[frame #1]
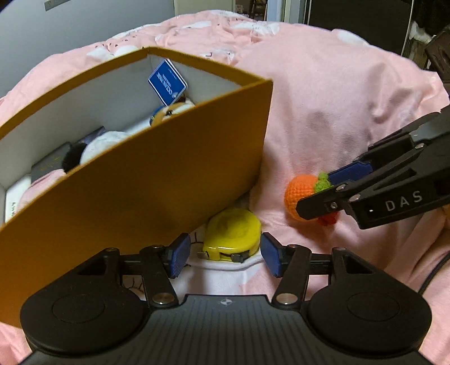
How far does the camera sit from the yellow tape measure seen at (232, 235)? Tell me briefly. 179 mm or so.
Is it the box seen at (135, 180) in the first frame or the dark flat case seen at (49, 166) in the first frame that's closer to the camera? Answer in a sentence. The box is closer.
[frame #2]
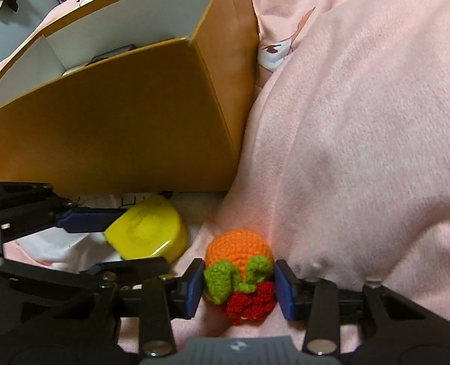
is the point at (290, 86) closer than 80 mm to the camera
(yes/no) No
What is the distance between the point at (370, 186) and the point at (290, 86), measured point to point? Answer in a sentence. It comes to 95 mm.
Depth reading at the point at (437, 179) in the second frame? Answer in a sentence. The point at (437, 179) in the second frame sits about 66 mm away.
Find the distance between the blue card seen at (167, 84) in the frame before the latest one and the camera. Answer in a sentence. That's 225 mm.
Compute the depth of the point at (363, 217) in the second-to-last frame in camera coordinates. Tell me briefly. Depth: 87 mm.
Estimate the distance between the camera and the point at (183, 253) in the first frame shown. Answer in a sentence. Its depth is about 118 mm.
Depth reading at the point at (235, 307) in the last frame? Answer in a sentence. The point at (235, 307) in the last frame sits about 116 mm away.
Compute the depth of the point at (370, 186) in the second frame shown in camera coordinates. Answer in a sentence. The camera is 86 mm from the point at (370, 186) in the second frame shown.
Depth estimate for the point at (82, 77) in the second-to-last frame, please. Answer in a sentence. It's about 200 mm away.
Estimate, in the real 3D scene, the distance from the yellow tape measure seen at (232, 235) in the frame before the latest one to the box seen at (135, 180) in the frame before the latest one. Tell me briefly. roughly 98 mm
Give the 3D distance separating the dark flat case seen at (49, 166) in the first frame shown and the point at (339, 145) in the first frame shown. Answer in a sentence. I get 328 mm.
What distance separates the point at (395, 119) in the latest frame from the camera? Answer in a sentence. It's about 81 mm away.
